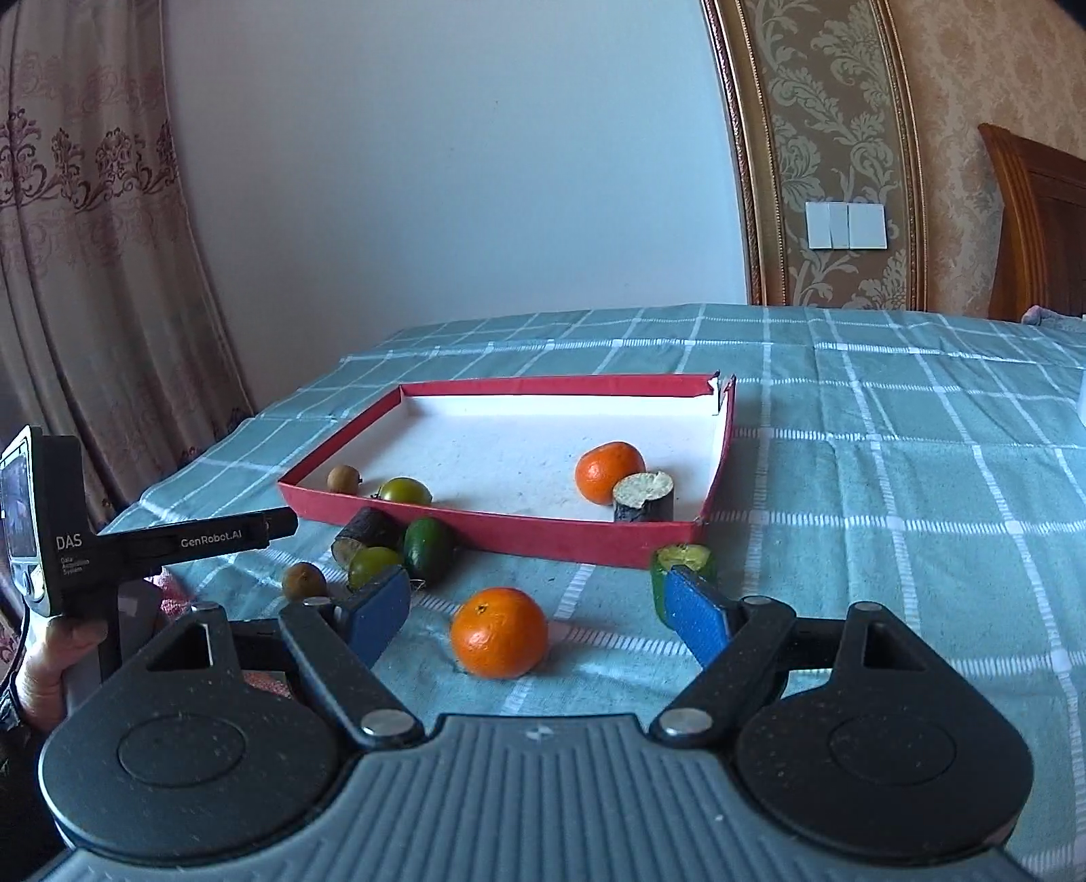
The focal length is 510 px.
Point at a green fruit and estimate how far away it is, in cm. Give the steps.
Position in the image: (408, 491)
Opposite edges: (381, 487), (430, 493)
Span in the image = sqrt((430 - 381)^2 + (493 - 487)^2) = 49 px
Real span ≈ 3.4 cm
Distance = focal length * real span / span in the image = 510 * 3.4 / 49 = 35.4 cm
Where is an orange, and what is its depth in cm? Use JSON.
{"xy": [499, 632], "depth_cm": 20.9}
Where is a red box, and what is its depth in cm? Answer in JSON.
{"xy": [503, 445], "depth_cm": 42.3}
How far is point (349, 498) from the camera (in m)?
0.328
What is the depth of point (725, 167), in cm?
78.8
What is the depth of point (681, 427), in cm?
39.5
